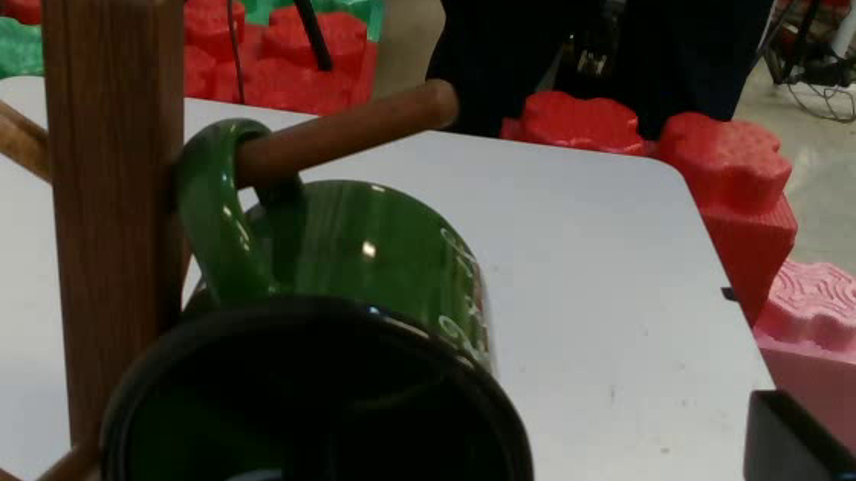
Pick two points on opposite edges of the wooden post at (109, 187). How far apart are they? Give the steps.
True span: about 2.2 cm
Opposite edges: (54, 189), (169, 186)
Apparent span = sqrt((169 - 54)^2 + (189 - 186)^2) = 115 px
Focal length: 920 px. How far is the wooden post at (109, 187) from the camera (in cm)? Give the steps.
Distance = focal length * true span / apparent span = 920 * 2.2 / 115 = 17.6 cm
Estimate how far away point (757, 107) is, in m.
2.40
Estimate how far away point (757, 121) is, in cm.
233.1
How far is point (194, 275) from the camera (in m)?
0.61
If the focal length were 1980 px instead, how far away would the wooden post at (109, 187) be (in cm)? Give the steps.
Distance = focal length * true span / apparent span = 1980 * 2.2 / 115 = 37.9 cm
